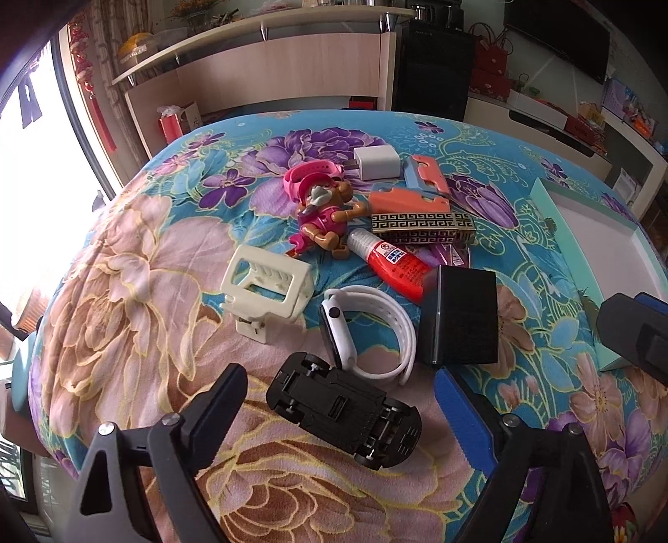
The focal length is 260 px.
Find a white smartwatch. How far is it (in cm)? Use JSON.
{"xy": [363, 298], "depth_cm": 14.8}
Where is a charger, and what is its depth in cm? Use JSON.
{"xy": [376, 161], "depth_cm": 23.5}
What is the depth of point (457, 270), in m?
0.124
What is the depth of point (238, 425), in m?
0.124
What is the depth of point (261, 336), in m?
0.150
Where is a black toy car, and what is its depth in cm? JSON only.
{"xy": [330, 402], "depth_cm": 11.0}
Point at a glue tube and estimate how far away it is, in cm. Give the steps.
Location: (400, 268)
Endpoints: (379, 276), (398, 247)
Apparent size = √((398 − 379)² + (276 − 247)²) = 35 px
True size ≈ 2.3 cm
Depth = focal length × true size / apparent size = 260 × 2.3 / 35 = 17.1 cm
